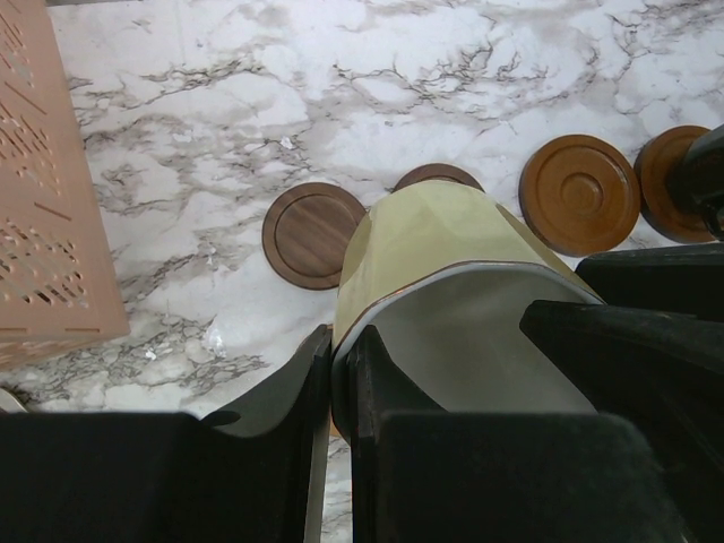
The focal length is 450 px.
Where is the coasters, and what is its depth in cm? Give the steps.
Location: (313, 236)
Opposite edges: (289, 282), (327, 183)
Size in pixels = √((327 - 289)² + (282 - 183)²) = 106 px
Actual size ≈ 8.8 cm
Depth = focal length × actual size / size in pixels = 450 × 8.8 / 106 = 37.4 cm
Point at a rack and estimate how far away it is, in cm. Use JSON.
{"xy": [45, 204], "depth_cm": 27.9}
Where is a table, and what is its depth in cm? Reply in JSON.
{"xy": [284, 92], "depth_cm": 38.3}
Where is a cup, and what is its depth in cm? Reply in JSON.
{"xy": [441, 242], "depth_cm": 12.7}
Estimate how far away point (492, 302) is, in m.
0.168
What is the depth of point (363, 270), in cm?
14.0
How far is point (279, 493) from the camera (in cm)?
5.5
